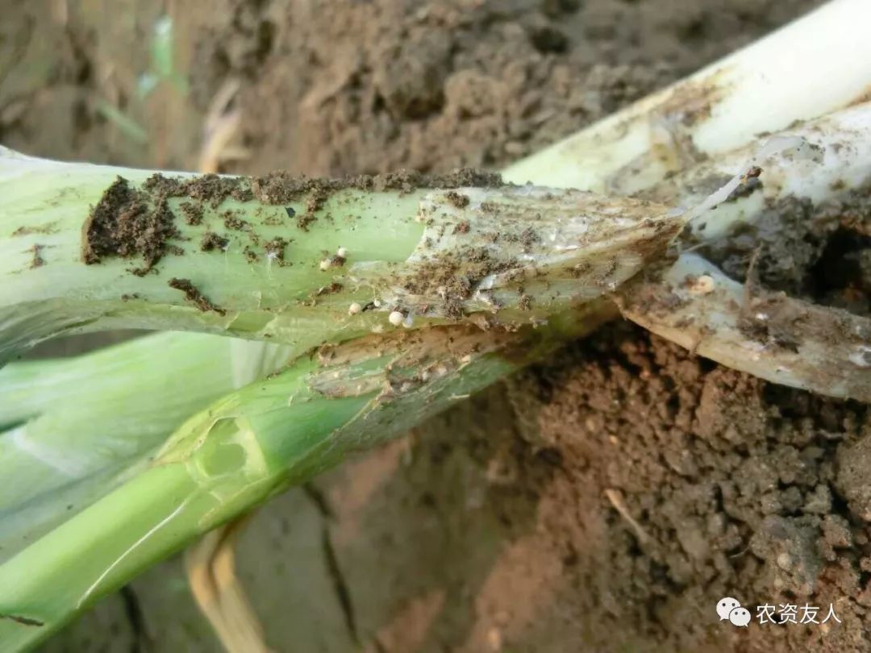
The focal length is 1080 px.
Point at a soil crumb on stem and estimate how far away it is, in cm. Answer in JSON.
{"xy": [128, 227], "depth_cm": 13.0}
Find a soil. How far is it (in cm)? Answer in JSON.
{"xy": [193, 295], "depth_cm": 13.1}
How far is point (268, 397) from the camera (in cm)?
13.7
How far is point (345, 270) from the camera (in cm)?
13.3
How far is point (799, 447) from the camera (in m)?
0.15
